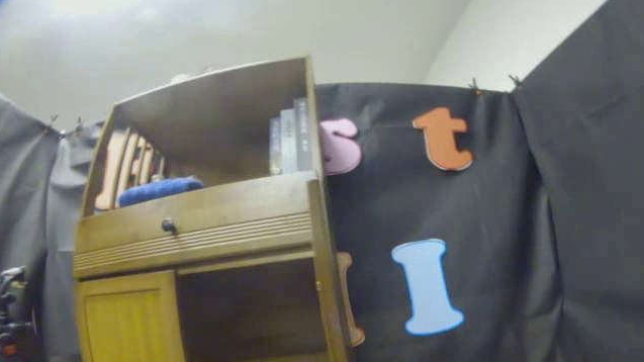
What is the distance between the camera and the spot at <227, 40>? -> 249.4 centimetres.
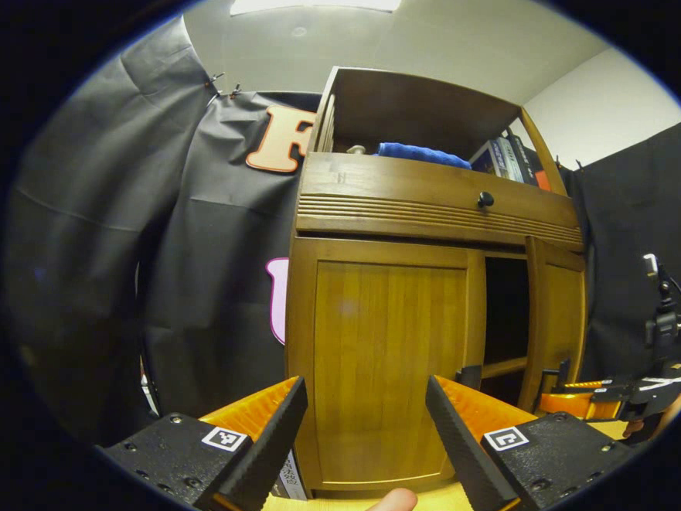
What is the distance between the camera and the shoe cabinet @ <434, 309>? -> 26.4 centimetres.
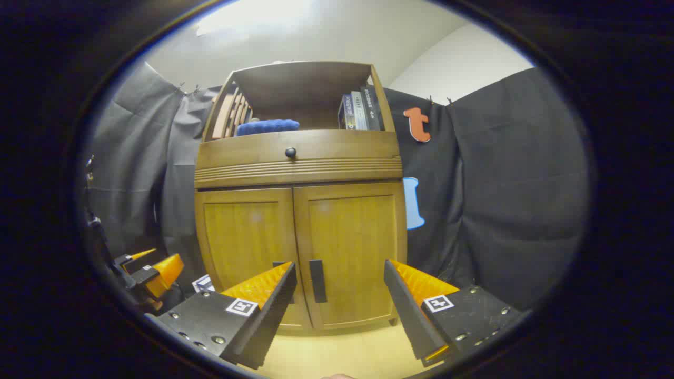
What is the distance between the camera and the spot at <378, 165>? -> 40.6 centimetres.
